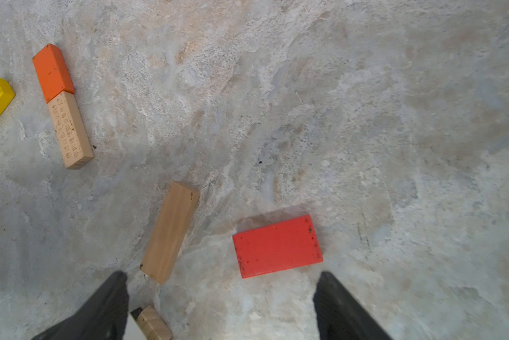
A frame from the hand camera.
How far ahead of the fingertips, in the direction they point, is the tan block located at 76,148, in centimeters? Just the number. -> 17.3
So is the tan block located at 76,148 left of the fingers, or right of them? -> left
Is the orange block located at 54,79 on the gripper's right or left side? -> left
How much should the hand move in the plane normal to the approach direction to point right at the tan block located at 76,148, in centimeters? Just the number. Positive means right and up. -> [-15.0, -4.7]
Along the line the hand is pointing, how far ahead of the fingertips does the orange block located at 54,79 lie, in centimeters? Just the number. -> 22.4
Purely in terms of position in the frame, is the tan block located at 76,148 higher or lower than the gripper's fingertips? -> higher
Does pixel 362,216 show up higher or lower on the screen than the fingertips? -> higher
